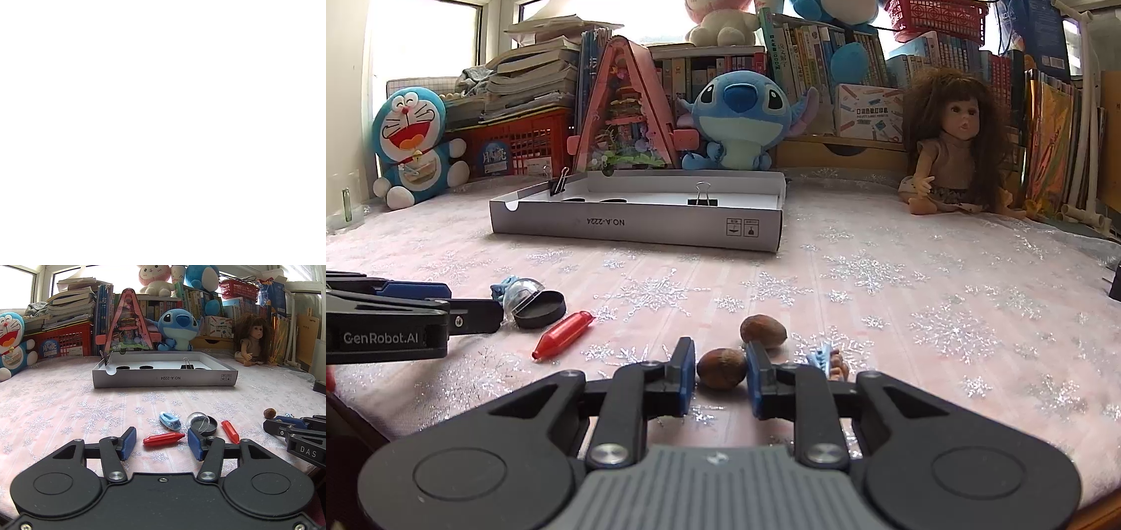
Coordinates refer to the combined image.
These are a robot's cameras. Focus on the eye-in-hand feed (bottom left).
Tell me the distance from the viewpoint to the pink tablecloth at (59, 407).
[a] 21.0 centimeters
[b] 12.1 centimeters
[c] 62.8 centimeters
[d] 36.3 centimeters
[a]

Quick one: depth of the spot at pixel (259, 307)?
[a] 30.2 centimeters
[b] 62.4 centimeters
[b]

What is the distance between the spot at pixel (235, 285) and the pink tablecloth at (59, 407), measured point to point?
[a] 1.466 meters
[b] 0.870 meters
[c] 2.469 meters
[b]

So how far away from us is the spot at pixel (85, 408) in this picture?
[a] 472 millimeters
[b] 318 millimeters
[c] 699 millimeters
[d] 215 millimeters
[d]

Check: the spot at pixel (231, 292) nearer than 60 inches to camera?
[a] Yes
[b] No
[a]

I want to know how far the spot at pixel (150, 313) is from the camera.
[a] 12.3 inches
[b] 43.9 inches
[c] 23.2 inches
[c]

